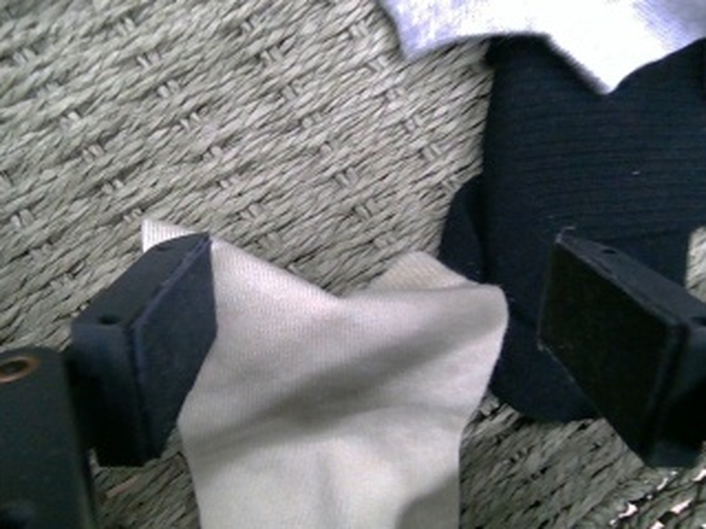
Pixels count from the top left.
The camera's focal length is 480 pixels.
Work out how far the surface at <146, 241> is from the camera's viewpoint. A rough figure will do.
126 mm
Where along the depth axis is the surface at <625, 378>, counting from the camera? A rough figure will do.
79 mm
How far back from the lens is the surface at <554, 318>? A rough figure will do.
97 mm
the depth at the surface at <204, 408>? A rough figure will do.
125 mm
Can you estimate how far the surface at <146, 241> is from the surface at <552, 192>? A rough figure will do.
111 mm
More than 50 mm between the camera and the surface at <435, 404>? Answer yes or no.
yes
Depth estimate for the surface at <58, 274>, please. A rough figure will do.
127 mm
